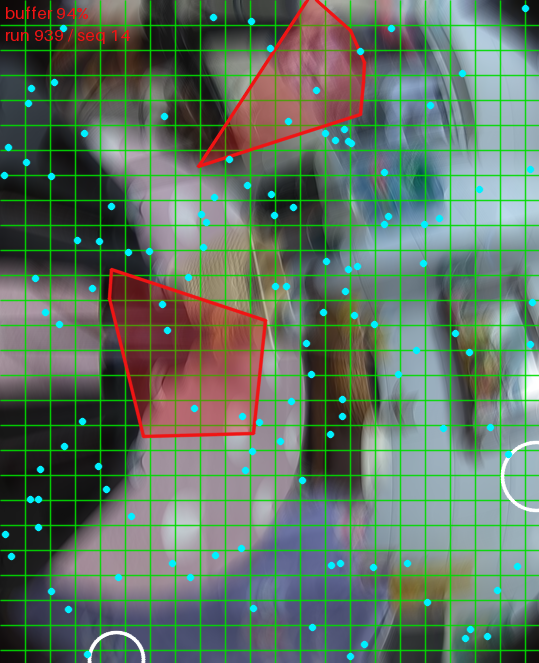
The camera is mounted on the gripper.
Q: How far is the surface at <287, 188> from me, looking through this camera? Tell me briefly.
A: 104.2 cm or so.
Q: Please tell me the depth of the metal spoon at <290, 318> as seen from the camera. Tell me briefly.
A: Estimated at 30.4 cm.
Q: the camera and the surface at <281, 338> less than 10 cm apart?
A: No.
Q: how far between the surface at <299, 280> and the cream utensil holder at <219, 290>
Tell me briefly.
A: My estimate is 88.2 cm.
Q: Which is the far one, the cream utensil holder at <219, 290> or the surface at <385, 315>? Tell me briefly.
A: I think the surface at <385, 315>.
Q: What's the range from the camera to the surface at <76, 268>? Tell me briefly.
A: About 4.4 cm from the camera.
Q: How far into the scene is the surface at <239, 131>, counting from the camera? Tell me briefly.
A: Maybe 61.1 cm.
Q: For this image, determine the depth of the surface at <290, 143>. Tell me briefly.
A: It's 91.3 cm away.
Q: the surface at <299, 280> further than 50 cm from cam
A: Yes.
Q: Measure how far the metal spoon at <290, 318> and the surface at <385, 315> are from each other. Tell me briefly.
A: Around 112.2 cm.
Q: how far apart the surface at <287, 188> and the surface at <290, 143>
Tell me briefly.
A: My estimate is 22.7 cm.
